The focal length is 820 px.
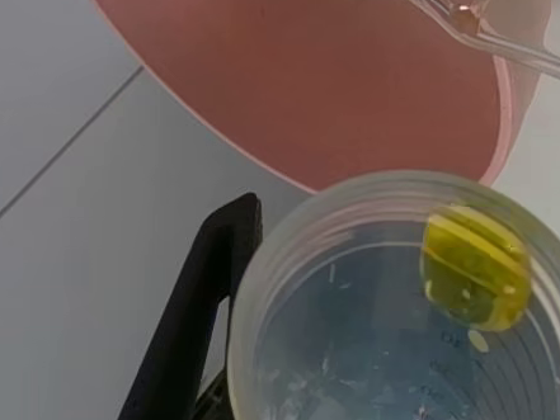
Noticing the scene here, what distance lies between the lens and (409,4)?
261 millimetres

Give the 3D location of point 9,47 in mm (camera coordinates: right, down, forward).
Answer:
(-110, -66, 341)

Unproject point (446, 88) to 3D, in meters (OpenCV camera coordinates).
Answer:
(0.049, -0.036, 0.244)

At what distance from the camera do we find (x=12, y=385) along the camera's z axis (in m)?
0.453

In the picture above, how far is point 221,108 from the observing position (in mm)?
273

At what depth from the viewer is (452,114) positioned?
0.773 feet

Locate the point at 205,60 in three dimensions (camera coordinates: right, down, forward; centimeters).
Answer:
(-2.4, -4.9, 27.2)

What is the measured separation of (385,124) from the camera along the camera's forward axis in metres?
0.255

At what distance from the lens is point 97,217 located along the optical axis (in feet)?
1.480

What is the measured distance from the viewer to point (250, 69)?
273mm

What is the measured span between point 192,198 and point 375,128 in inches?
11.09

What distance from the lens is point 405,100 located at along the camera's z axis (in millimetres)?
254

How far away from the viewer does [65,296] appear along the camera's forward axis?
458 mm

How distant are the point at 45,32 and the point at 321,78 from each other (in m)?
0.145
